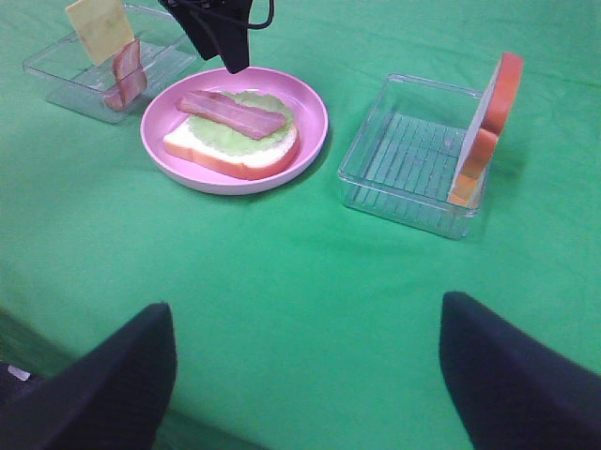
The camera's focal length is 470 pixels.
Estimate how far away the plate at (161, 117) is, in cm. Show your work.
Physical size ≈ 20.1 cm
Edge pixels: (142, 136), (326, 126)
Apparent size = √((326 - 142)² + (136 - 126)²) = 184 px
Depth = focal length × physical size / apparent size = 470 × 20.1 / 184 = 51.3 cm
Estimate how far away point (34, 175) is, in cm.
50.3
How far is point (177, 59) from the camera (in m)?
0.65
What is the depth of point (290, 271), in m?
0.42
